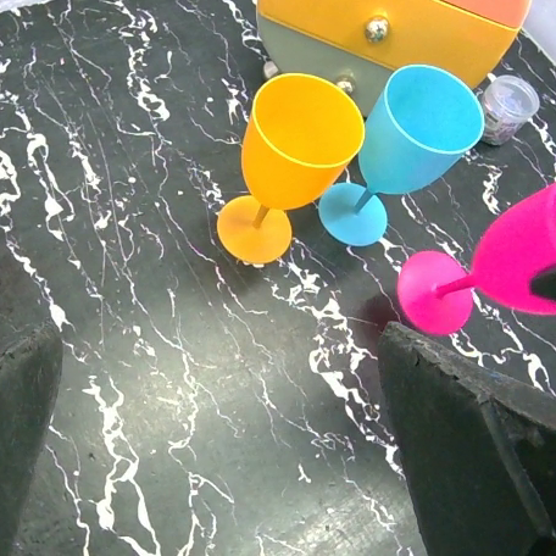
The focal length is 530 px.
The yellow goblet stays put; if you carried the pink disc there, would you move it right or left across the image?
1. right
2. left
2
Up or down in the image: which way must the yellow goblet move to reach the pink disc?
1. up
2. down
2
